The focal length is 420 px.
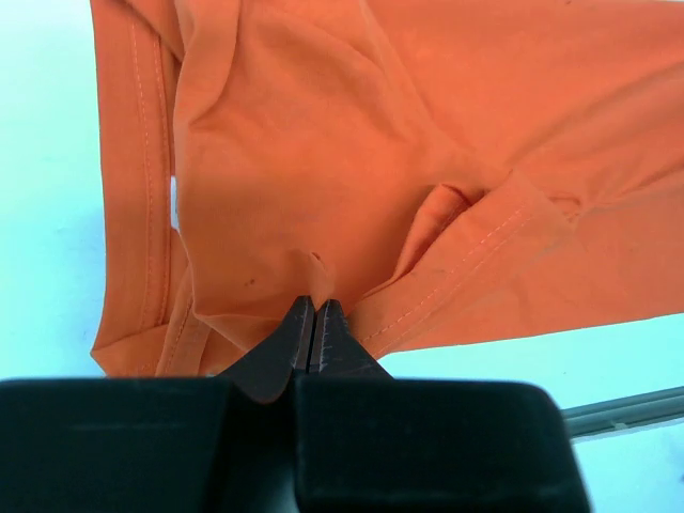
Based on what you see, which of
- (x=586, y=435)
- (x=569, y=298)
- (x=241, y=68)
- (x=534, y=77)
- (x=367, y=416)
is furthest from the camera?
(x=586, y=435)

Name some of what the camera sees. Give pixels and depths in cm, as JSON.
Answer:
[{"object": "cloth", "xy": [353, 160], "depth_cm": 20.0}]

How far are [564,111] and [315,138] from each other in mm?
133

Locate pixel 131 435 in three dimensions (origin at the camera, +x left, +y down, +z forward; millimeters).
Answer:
(15, 13, 32)

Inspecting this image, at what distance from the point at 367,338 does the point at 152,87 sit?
149mm

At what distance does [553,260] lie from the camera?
0.256 metres

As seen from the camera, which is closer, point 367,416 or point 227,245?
point 367,416

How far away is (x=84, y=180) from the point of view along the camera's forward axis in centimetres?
18.9

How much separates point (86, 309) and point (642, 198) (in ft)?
1.063

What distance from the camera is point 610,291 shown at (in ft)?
0.906

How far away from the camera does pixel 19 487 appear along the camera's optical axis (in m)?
0.030

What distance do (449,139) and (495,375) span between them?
0.583 feet

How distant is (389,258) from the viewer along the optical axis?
0.714ft

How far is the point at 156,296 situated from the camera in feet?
0.678

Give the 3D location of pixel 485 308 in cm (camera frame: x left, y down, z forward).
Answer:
(-9.3, 2.9, 25.7)

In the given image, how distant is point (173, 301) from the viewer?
0.693ft

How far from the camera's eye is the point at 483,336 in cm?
26.6

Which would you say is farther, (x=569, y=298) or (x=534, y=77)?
(x=569, y=298)
